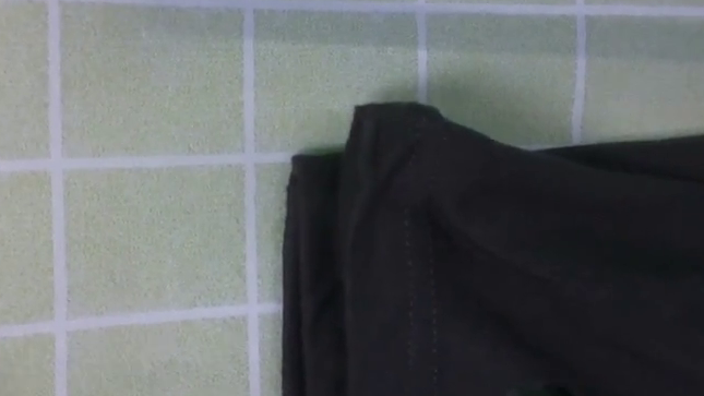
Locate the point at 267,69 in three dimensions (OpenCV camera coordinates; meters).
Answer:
(-0.021, -0.033, 0.251)

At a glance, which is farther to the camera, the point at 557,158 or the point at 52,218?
the point at 557,158

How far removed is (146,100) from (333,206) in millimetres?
53

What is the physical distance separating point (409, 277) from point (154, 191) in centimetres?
6.9

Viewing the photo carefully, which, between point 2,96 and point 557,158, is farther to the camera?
point 557,158

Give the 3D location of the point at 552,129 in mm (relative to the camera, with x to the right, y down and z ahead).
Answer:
(56, -19, 276)

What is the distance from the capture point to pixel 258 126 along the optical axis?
25.0 cm

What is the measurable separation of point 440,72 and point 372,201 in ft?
0.134

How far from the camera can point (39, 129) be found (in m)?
0.234

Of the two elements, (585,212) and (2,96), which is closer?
(2,96)

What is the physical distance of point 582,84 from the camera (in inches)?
10.95

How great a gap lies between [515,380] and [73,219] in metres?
0.125

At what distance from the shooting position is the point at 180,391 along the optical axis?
24.5 cm

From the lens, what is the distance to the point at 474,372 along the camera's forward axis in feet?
0.869

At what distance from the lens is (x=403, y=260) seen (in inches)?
10.13

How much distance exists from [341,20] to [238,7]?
27 mm

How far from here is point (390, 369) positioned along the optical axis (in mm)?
256

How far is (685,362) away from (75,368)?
17.0 centimetres

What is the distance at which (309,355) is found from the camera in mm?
250

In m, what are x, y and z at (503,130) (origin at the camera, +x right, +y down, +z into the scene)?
(0.042, -0.019, 0.271)

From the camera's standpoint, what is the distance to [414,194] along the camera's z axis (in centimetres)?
25.7
